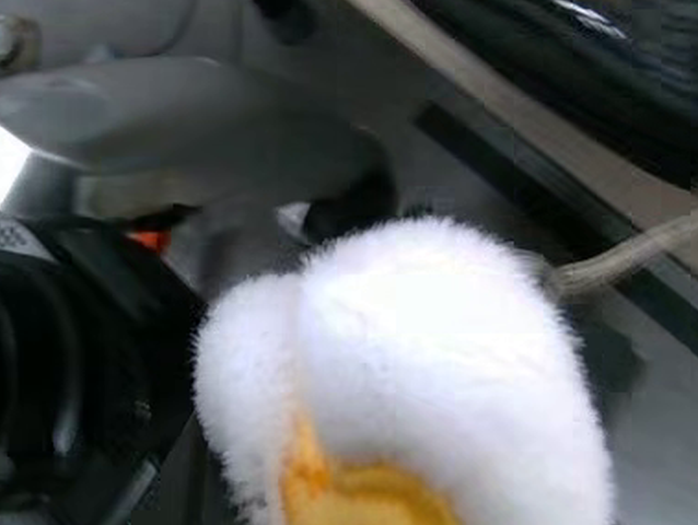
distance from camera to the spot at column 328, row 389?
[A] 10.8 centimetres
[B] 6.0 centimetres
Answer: [B] 6.0 centimetres
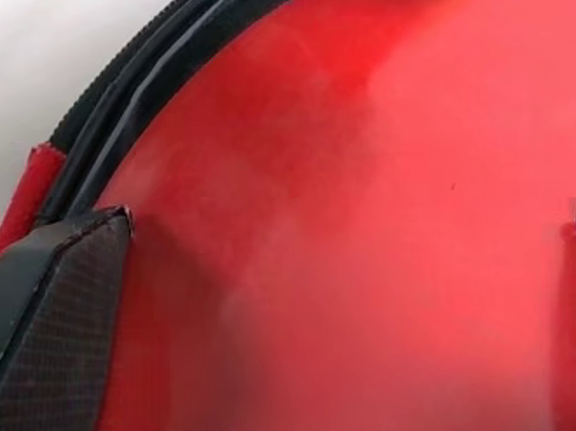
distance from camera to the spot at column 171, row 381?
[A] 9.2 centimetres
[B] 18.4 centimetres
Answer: [A] 9.2 centimetres
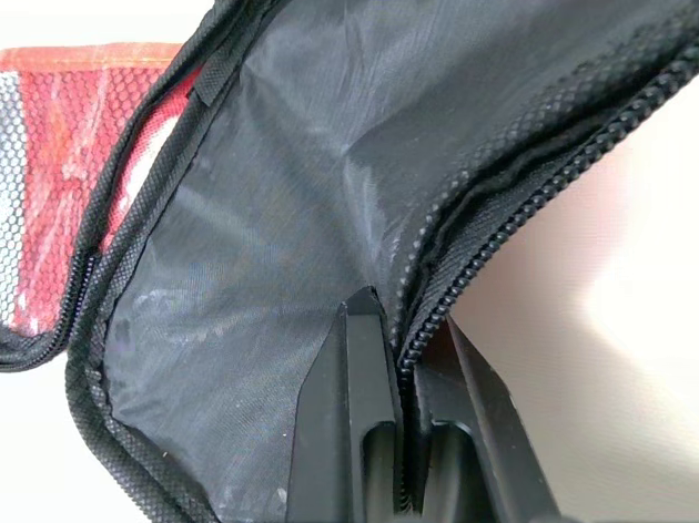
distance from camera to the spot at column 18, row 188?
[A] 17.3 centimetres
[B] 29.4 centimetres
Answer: [A] 17.3 centimetres
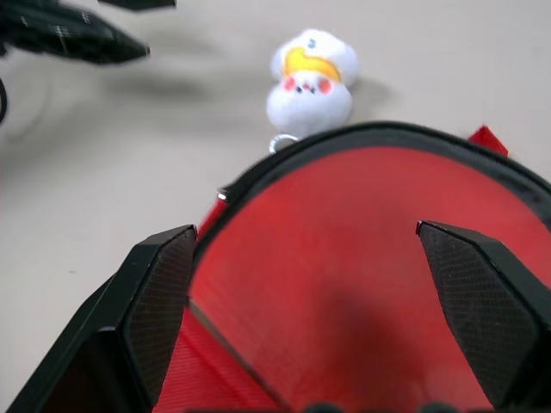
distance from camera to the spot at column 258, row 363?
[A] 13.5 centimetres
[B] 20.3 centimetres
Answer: [A] 13.5 centimetres
